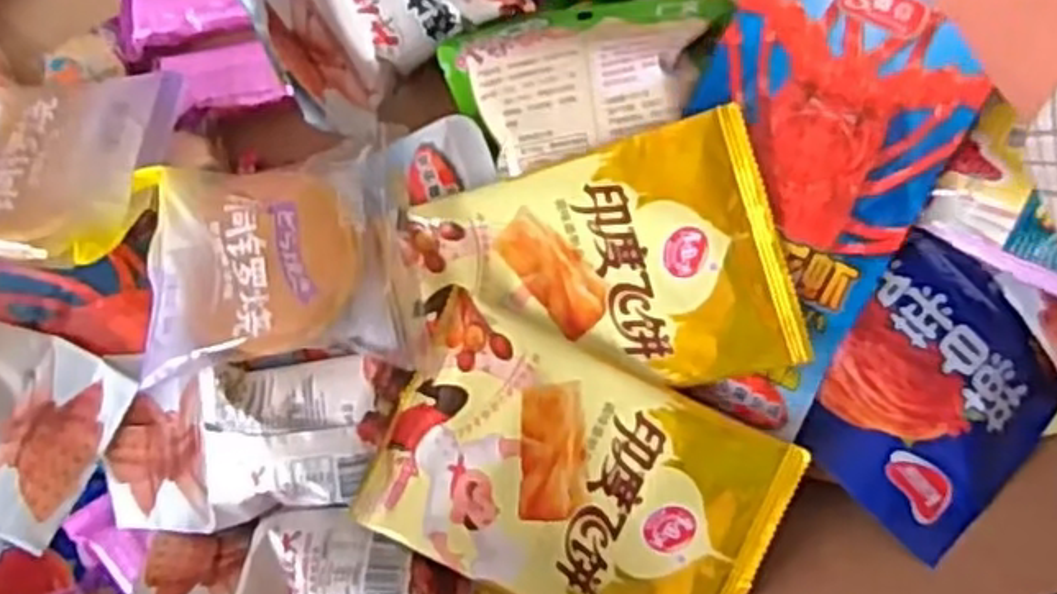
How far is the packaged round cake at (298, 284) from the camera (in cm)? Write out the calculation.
Opposite edges: (148, 273), (416, 273)
Physical span: about 10.7 cm
Span in pixels = 416 - 148 = 268 px
Focal length: about 990 px
Distance = focal length * physical span / span in pixels = 990 * 10.7 / 268 = 39.5 cm
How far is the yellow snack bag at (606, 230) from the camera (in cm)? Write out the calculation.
Opposite edges: (422, 295), (764, 188)
Physical span: about 14.2 cm
Span in pixels = sqrt((764 - 422)^2 + (295 - 188)^2) = 358 px
Distance = focal length * physical span / span in pixels = 990 * 14.2 / 358 = 39.3 cm
